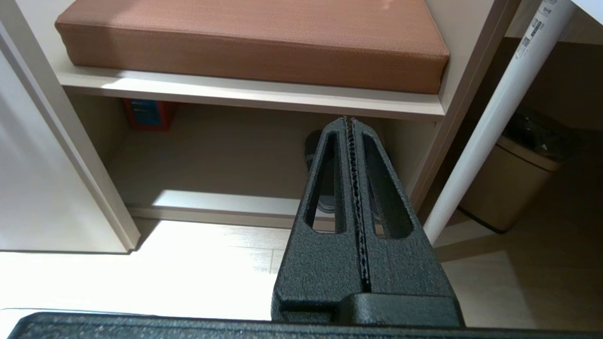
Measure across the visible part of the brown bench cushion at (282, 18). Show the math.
True span ≈ 66.8 cm
Edges: (75, 2), (438, 31)
Apparent span = sqrt((438 - 75)^2 + (31 - 2)^2) = 364 px
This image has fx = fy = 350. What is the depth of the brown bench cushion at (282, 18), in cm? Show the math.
Depth = focal length * true span / apparent span = 350 * 66.8 / 364 = 64.2 cm
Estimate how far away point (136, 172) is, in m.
0.924
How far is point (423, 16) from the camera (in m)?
0.684
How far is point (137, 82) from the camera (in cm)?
61.8
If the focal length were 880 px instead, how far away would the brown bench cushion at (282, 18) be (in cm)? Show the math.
Depth = focal length * true span / apparent span = 880 * 66.8 / 364 = 161.5 cm
